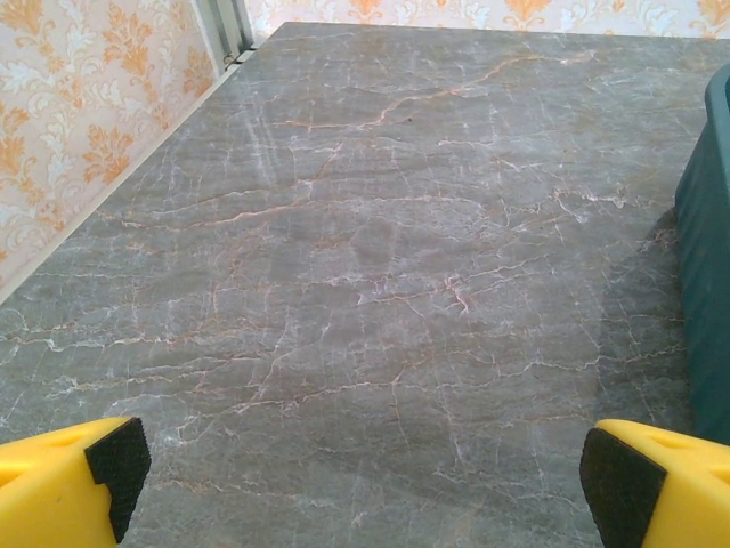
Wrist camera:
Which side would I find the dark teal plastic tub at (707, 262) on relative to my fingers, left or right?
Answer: To line up with the dark teal plastic tub at (707, 262), the gripper must shift right.
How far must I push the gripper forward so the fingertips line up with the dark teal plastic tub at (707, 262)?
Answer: Looking down the gripper's axis, the fingertips are behind the dark teal plastic tub at (707, 262) by 8.4 centimetres.
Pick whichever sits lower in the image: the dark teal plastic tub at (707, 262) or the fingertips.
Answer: The fingertips are lower in the image.
